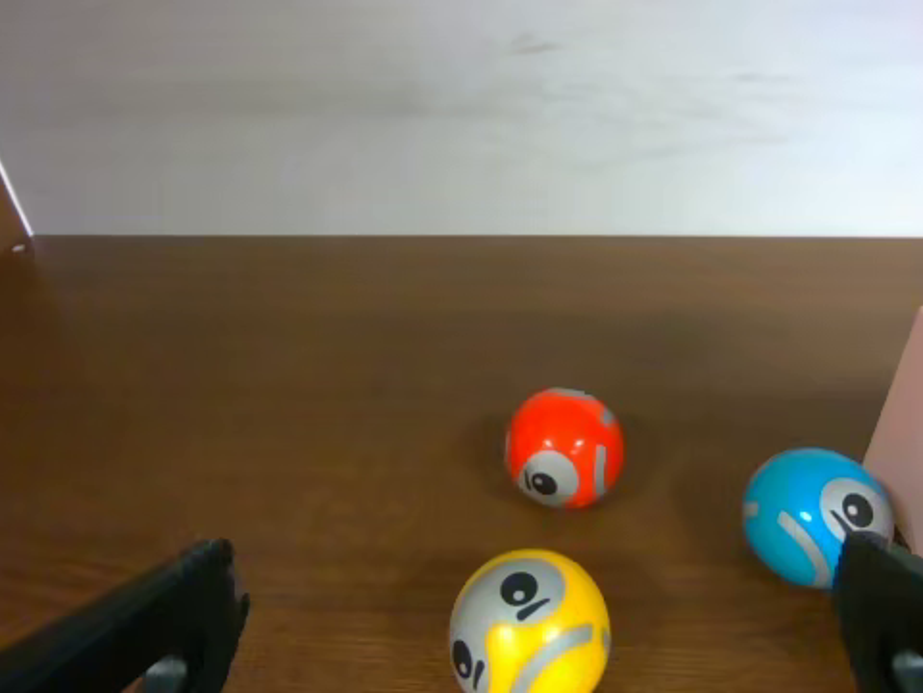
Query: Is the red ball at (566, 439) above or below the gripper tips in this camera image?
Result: above
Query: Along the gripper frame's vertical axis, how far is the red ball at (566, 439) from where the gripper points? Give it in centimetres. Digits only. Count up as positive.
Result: -9.4
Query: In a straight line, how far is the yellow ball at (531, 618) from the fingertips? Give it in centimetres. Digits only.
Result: 12.1
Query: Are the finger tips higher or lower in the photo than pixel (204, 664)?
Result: higher
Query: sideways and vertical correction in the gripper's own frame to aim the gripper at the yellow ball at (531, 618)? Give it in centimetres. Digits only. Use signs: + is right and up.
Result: -0.4, -9.6
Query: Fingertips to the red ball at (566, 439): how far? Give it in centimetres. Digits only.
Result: 19.5
